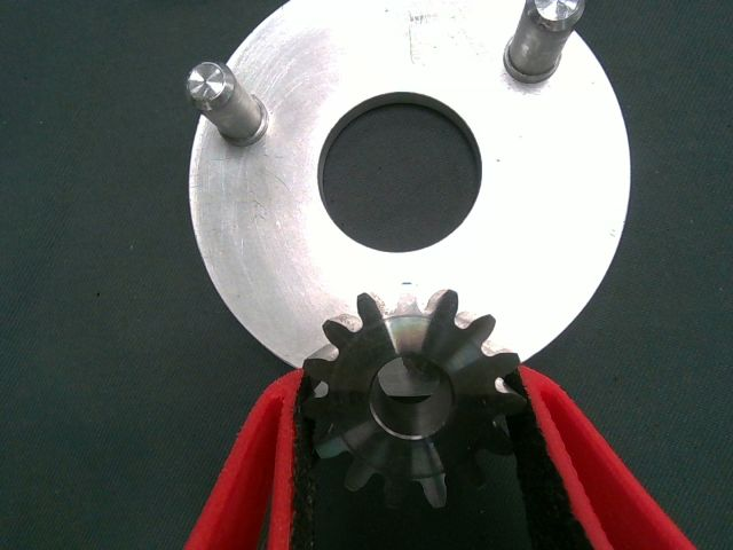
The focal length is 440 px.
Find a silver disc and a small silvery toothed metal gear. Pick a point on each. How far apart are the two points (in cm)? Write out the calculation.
Silver disc: at (528, 258), depth: about 12.9 cm
Small silvery toothed metal gear: at (439, 400), depth: about 8.8 cm
Difference in the image plane: about 4.5 cm
Depth difference = 12.9 - 8.8 = 4.1 cm
Straight-line distance = sqrt(difference in the image plane^2 + depth difference^2) = sqrt(4.5^2 + 4.1^2) = 6.1 cm
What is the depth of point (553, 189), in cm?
12.9
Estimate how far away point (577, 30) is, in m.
0.139
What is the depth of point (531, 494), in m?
0.076
